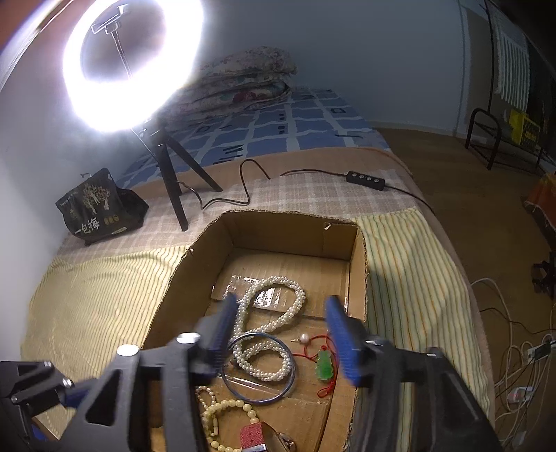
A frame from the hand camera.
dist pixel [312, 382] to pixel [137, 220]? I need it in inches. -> 16.8 inches.
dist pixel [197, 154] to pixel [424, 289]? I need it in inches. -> 26.8 inches.
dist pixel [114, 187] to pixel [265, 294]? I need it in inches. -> 13.8 inches.
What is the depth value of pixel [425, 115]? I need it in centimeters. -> 119.2 centimeters.
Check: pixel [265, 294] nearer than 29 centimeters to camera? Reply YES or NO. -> YES.
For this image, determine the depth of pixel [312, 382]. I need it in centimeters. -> 16.6 centimeters.
